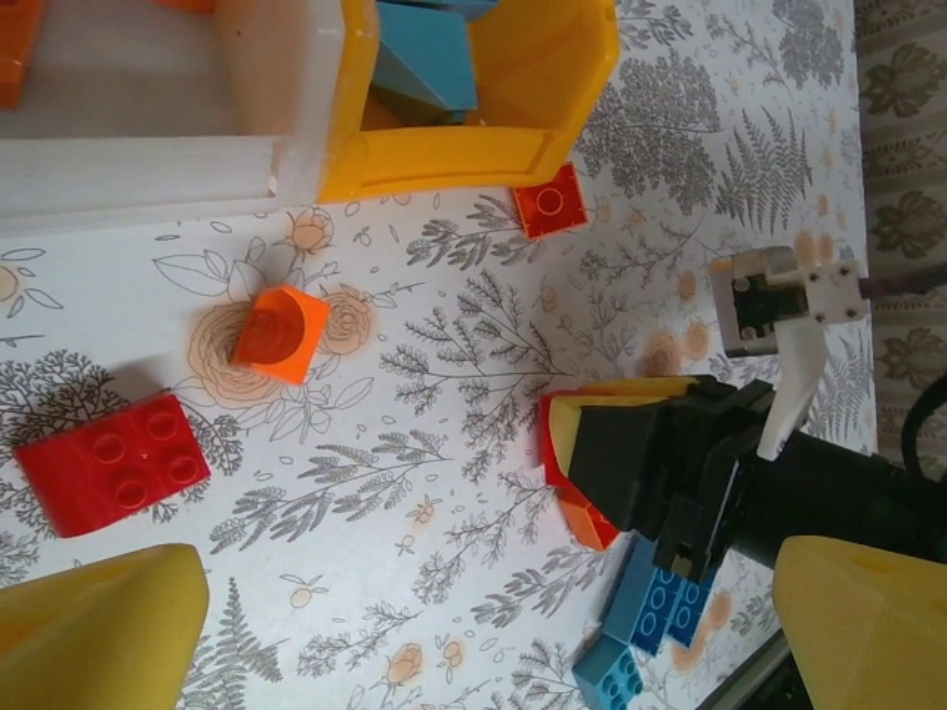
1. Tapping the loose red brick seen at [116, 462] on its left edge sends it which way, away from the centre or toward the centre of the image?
toward the centre
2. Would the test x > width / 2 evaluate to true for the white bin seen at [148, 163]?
no
